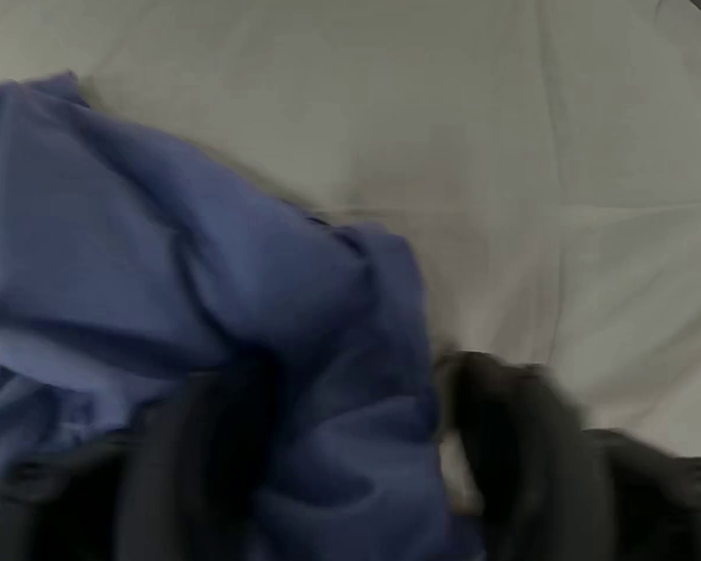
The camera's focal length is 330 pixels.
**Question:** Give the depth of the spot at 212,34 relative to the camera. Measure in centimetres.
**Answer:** About 13.7 centimetres

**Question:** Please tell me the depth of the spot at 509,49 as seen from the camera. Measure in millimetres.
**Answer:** About 140 millimetres

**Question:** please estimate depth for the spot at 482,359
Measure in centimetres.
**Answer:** About 9.8 centimetres

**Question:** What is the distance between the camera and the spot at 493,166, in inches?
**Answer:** About 4.7 inches

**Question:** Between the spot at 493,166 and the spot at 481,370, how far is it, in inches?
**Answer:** About 3.2 inches

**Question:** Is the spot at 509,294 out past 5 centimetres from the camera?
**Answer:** Yes

